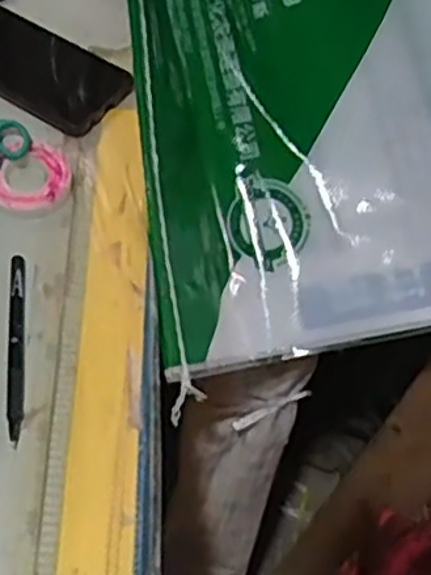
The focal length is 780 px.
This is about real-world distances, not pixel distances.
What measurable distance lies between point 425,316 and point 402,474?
266 millimetres

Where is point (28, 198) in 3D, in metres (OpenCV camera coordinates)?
(-0.130, -0.061, 0.527)

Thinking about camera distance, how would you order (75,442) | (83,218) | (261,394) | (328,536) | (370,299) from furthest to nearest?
1. (328,536)
2. (261,394)
3. (370,299)
4. (83,218)
5. (75,442)

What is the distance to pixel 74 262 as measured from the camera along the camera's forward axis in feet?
1.692

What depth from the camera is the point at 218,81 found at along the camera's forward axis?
0.639 metres

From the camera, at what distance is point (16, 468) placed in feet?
1.437

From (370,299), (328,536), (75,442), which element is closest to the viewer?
(75,442)

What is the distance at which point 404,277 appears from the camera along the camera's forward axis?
2.014 feet

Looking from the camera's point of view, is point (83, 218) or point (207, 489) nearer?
point (83, 218)

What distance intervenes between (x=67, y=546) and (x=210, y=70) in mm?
392

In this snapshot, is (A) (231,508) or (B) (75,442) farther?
(A) (231,508)

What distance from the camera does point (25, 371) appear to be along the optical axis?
0.470 metres

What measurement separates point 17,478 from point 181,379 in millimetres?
134

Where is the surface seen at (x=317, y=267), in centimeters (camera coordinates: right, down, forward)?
(7.9, -1.6, 62.0)

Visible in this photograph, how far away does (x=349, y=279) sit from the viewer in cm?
61.6

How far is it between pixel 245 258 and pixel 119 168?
12.8 centimetres

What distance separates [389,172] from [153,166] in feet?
0.633

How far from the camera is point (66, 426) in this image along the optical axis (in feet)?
1.496

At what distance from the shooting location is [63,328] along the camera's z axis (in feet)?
1.603

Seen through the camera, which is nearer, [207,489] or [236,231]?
[236,231]

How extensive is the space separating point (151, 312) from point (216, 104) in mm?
215

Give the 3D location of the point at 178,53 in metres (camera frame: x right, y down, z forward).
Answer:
(-0.030, -0.192, 0.622)

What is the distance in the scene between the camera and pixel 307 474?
3.975ft
